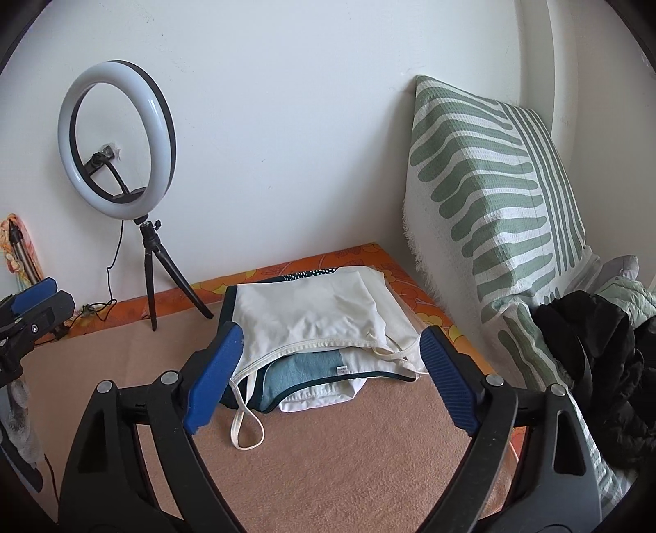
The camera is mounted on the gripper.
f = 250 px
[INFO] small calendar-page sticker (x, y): Not in the image.
[INFO] depth order the surface at (222, 339) vs the green-striped pillow - farther: green-striped pillow
[INFO] can see the black tripod: YES.
[INFO] the tan blanket at (349, 451) camera distance (centimeters): 23.5
